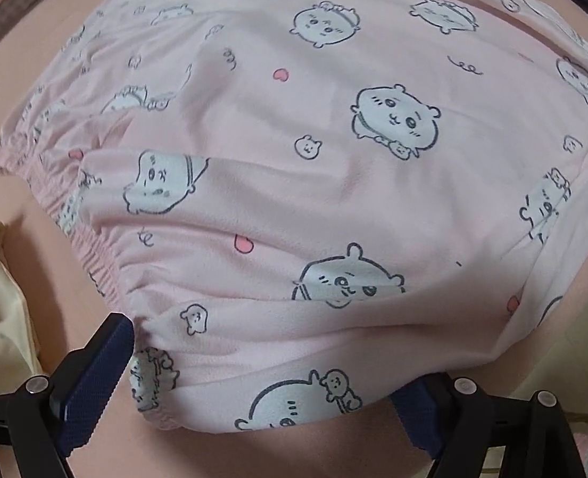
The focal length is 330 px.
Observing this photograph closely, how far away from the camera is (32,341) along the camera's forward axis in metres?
0.11

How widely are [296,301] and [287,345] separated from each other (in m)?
0.01

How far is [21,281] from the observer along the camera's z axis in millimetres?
157

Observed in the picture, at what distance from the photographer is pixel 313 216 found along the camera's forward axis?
0.12 meters

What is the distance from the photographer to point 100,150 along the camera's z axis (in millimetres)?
147

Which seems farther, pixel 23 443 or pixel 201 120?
pixel 201 120

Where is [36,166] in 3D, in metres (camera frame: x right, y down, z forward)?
(-0.167, -0.046, 0.163)

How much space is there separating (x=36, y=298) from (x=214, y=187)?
5.46 inches

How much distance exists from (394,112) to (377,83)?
0.02 m

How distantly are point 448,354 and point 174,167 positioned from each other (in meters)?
0.12

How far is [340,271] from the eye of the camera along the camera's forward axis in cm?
11.1

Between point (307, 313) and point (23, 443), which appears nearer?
point (23, 443)

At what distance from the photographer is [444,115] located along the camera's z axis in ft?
0.42

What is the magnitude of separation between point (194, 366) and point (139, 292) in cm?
3.9

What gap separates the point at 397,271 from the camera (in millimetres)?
109

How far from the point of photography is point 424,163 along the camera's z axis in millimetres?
122

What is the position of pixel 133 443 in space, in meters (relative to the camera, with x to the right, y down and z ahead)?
(-0.068, 0.095, 0.115)

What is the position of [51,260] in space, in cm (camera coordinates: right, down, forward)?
(-14.2, 1.4, 15.6)

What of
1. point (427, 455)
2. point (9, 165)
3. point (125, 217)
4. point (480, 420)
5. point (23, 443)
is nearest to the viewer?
point (23, 443)

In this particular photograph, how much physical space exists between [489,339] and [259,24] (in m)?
0.20

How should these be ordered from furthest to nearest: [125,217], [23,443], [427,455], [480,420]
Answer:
[125,217] → [427,455] → [480,420] → [23,443]

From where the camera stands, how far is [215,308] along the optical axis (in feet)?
0.37

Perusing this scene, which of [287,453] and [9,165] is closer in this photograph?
[287,453]
